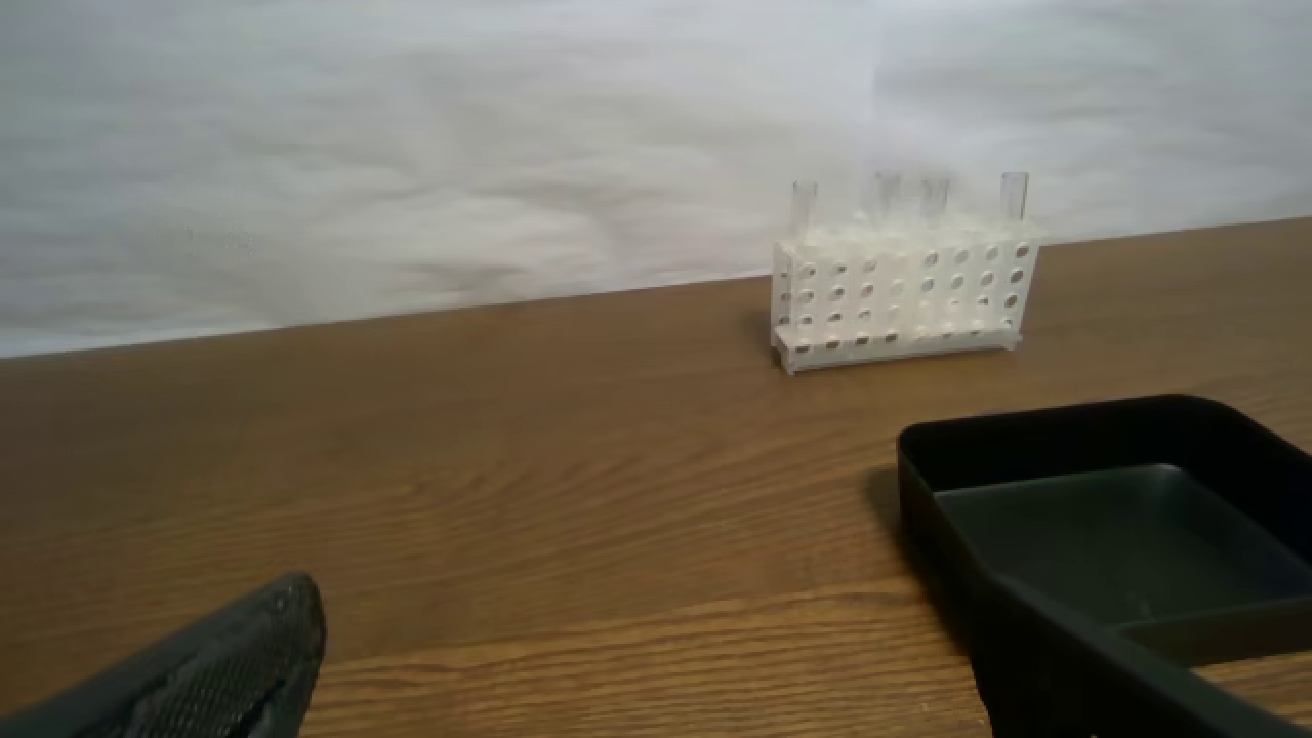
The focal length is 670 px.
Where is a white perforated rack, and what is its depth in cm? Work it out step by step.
Pixel: (898, 283)
Edge pixels: (773, 280), (1036, 253)
Size in pixels = sqrt((1036 - 773)^2 + (280 - 253)^2) = 264 px
Real size ≈ 18.4 cm
Depth = focal length * real size / size in pixels = 670 * 18.4 / 264 = 46.7 cm
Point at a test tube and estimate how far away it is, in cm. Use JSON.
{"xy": [1013, 181], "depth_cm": 61.8}
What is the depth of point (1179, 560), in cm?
31.9
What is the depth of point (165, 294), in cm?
58.7
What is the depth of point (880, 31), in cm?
54.9
